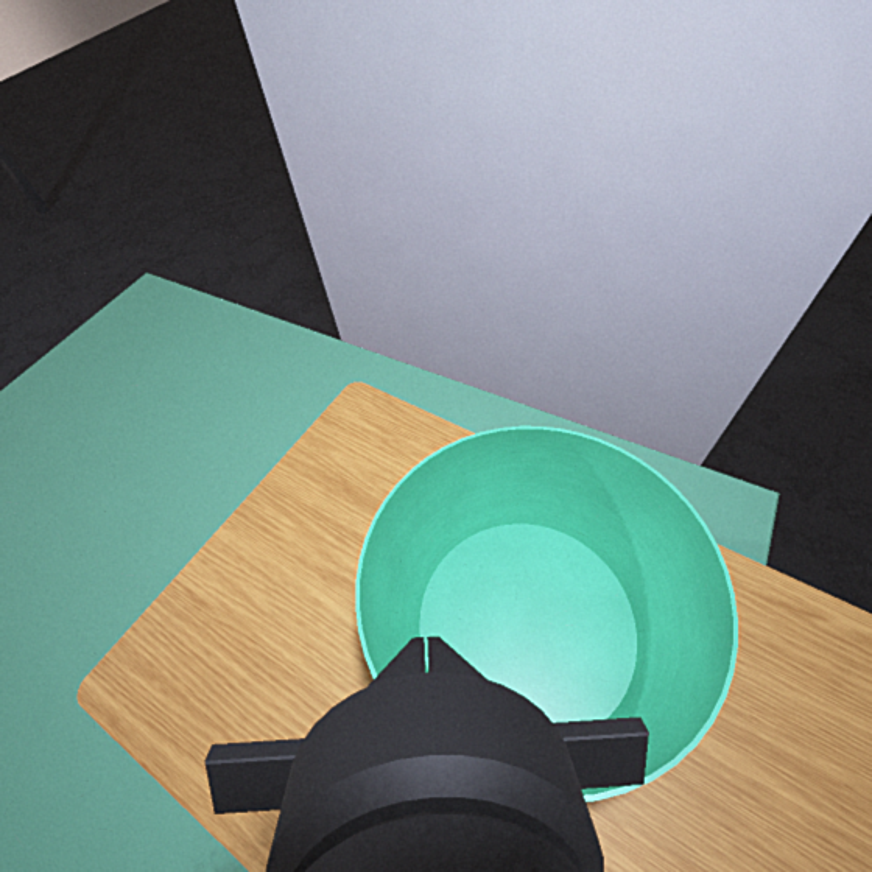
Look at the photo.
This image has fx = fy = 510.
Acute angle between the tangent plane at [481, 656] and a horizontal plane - 0 degrees
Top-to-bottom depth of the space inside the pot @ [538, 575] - 0.10 meters
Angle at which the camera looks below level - 55 degrees
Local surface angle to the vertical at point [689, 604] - 13 degrees
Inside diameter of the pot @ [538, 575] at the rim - 0.21 meters
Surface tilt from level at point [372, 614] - 82 degrees
